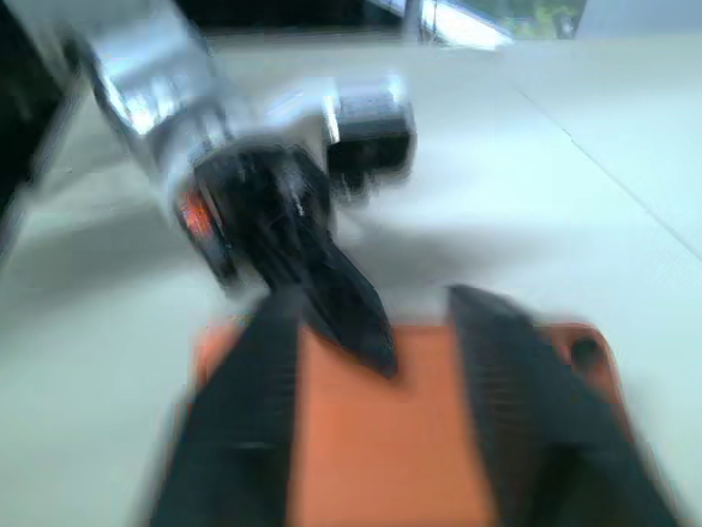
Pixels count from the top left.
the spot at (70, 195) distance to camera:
12.7 in
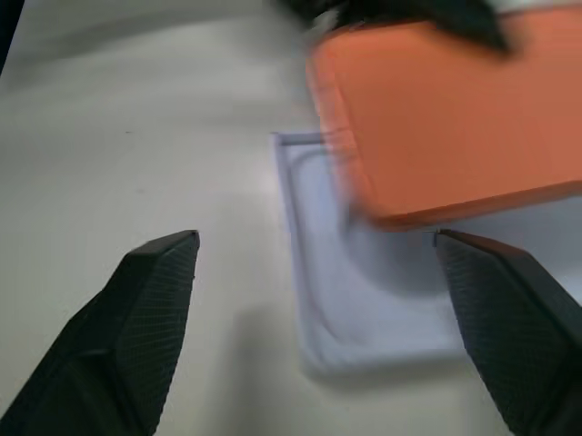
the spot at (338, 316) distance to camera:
5.3 in
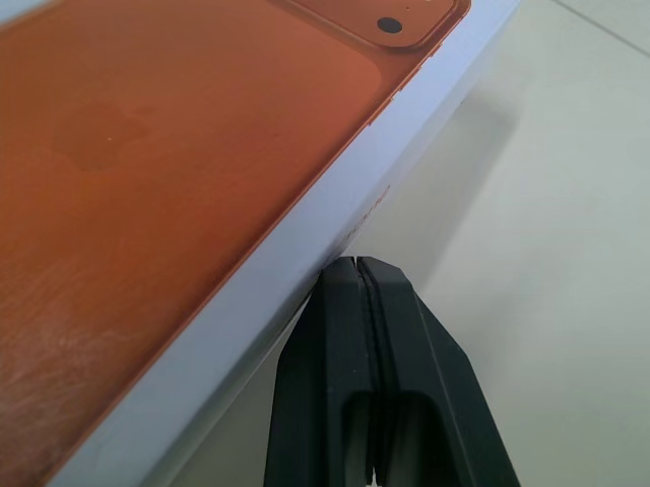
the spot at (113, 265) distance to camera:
3.1 in
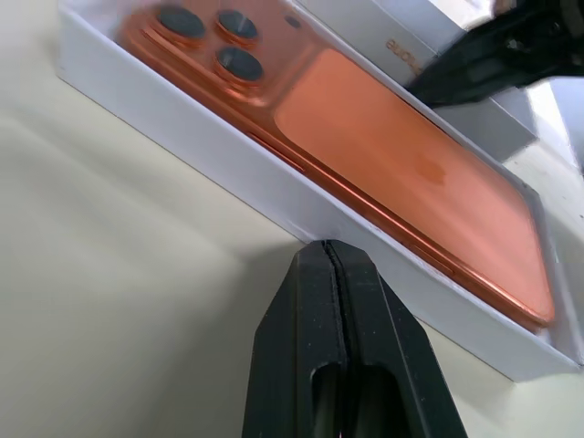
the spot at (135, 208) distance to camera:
3.5 in
